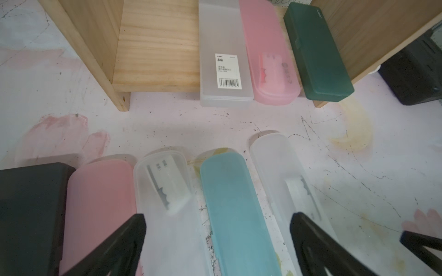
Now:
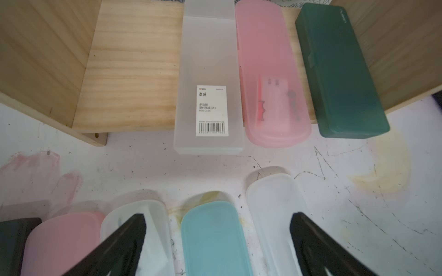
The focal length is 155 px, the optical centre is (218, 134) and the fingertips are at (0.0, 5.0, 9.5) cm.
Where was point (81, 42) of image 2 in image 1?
[116, 18]
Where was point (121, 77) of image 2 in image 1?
[149, 48]
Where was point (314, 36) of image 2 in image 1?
[299, 26]
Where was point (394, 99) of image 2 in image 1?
[356, 71]
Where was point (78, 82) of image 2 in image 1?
[115, 49]
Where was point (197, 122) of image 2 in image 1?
[218, 78]
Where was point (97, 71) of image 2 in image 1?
[128, 43]
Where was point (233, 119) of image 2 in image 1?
[244, 77]
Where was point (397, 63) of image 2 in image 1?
[357, 45]
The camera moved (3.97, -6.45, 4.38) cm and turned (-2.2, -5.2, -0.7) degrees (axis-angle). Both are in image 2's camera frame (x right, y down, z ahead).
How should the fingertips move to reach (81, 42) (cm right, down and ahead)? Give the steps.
Match in image 1: (116, 18)
Lens distortion: small
Corrected for the turn = (116, 18) rotated by (2.2, 5.2, 0.7) degrees = (134, 14)
Disparity in x = 134 - 81 = 53 px
Pixels from centre = 134 - 218 = -84 px
Depth = (focal length * move right - pixels from centre * move ahead) / disparity = (155 * 3.97 - (-84) * 4.38) / 53 = (615.35 - (-367.92)) / 53 = 983.27 / 53 = 18.6 cm
Right of the camera ~ -16.5 cm
Down from the camera ~ -10.4 cm
Offset = (right, down, depth) - fingertips = (-16.5, -10.4, 18.6) - (0.0, 5.0, 9.5) = (-16.5, -15.4, 9.1) cm
Would the fingertips close on that exact spot? no
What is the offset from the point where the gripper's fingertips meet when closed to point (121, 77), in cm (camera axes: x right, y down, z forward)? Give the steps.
Match in image 1: (149, 48)
Lens distortion: small
Corrected for the turn = (149, 48) rotated by (2.2, 5.2, 0.7) degrees = (165, 43)
Disparity in x = 165 - 121 = 44 px
Pixels from centre = 165 - 218 = -53 px
Depth = (focal length * move right - pixels from centre * move ahead) / disparity = (155 * 3.97 - (-53) * 4.38) / 44 = (615.35 - (-232.14)) / 44 = 847.49 / 44 = 19.3 cm
Right of the camera ~ -12.1 cm
Down from the camera ~ -6.6 cm
Offset = (right, down, depth) - fingertips = (-12.1, -6.6, 19.3) - (0.0, 5.0, 9.5) = (-12.1, -11.6, 9.8) cm
Would the fingertips close on that exact spot? no
